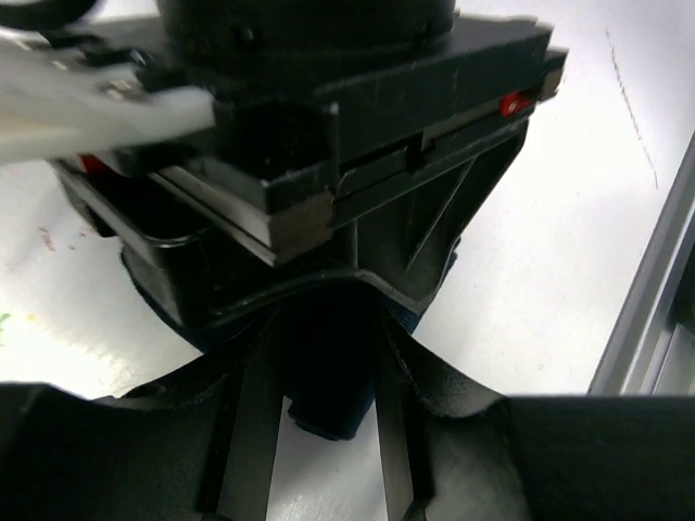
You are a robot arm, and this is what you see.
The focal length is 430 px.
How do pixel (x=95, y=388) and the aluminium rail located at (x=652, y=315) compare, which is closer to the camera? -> Looks like pixel (x=95, y=388).
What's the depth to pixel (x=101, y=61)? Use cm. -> It's roughly 6.6 cm from the lens.
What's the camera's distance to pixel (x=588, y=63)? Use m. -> It's roughly 0.245 m from the lens.
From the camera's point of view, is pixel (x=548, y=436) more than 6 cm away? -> No
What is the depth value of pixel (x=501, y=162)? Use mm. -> Pixel (x=501, y=162) sits about 121 mm away.
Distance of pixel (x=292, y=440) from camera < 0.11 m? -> No
